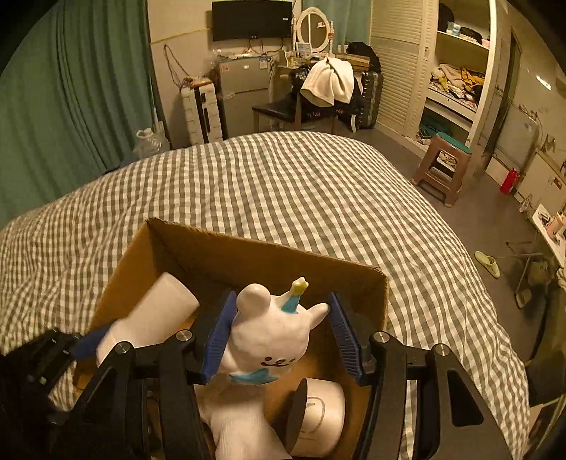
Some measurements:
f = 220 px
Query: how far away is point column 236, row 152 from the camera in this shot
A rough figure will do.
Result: about 45 cm
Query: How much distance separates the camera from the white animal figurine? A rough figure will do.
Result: about 10 cm
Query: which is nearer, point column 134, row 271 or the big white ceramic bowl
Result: can't see any big white ceramic bowl
